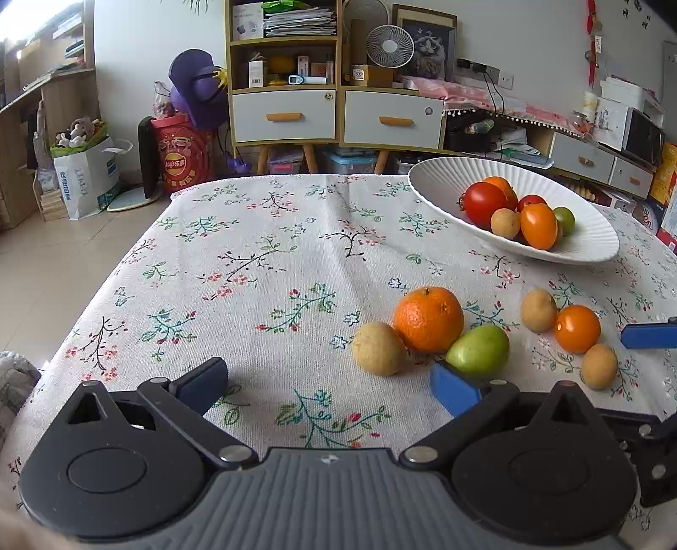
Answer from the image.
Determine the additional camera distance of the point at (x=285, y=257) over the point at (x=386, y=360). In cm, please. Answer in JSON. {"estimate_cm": 9.0}
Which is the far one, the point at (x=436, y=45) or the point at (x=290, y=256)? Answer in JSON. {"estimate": "point at (x=436, y=45)"}
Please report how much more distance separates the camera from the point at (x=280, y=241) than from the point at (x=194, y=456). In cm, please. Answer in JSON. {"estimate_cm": 19.4}
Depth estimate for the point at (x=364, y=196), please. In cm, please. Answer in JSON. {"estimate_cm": 32.1}
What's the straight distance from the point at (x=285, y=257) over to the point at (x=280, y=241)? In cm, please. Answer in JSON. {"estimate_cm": 2.4}
